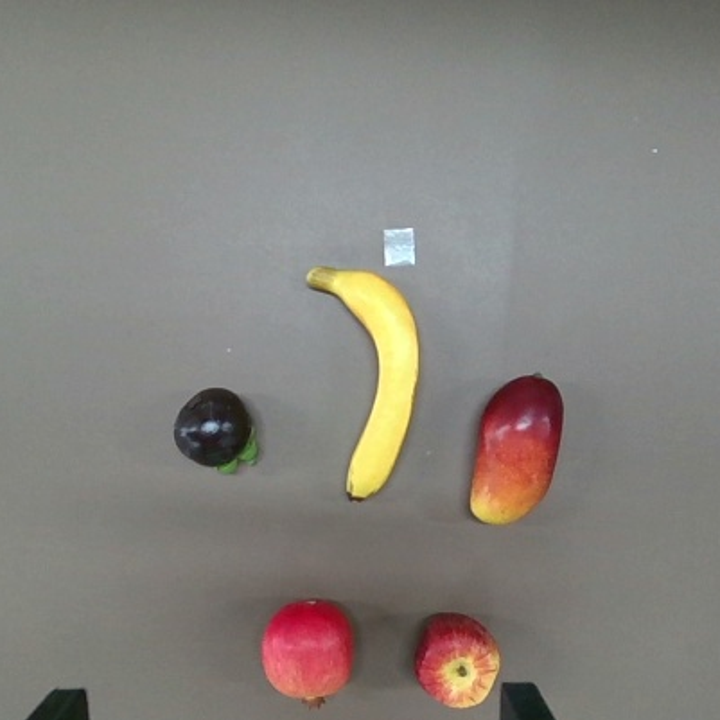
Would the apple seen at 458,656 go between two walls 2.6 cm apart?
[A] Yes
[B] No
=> [B]
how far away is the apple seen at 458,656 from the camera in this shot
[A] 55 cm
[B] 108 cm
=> [A]
